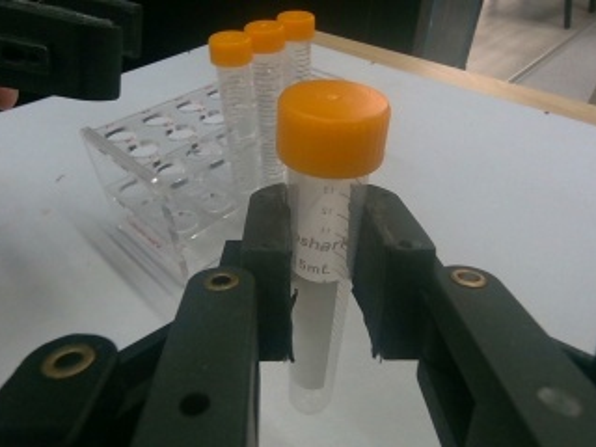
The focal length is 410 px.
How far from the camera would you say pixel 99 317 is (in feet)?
0.72

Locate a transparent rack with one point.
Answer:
(162, 190)

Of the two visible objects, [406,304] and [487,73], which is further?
[487,73]

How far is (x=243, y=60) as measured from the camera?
7.66 inches

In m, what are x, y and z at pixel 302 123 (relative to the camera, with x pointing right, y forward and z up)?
(0.001, 0.063, 0.015)

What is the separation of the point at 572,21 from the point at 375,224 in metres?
3.79

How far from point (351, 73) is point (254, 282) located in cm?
44.3

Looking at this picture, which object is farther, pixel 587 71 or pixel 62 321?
pixel 587 71

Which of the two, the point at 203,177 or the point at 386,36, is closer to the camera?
the point at 203,177

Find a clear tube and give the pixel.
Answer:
(321, 280)

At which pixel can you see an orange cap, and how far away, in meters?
(332, 129), 0.062 meters

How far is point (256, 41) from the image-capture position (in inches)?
8.01

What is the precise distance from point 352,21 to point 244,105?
52.23 inches

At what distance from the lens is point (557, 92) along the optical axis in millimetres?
2045

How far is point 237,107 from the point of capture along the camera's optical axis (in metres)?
0.21

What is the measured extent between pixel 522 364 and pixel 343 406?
0.15 meters

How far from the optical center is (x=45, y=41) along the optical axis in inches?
4.49

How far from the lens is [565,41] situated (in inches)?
103.48

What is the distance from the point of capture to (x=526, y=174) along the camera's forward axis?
319 mm

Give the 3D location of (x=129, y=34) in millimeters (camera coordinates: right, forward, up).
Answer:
(-77, 184, 87)
